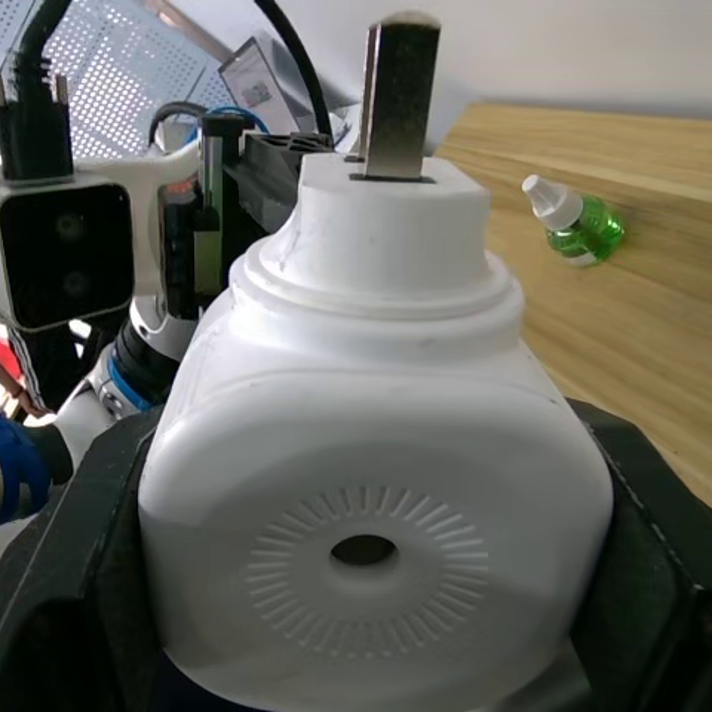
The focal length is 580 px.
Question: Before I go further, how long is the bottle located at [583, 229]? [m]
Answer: 0.079

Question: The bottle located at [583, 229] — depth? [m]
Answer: 0.389

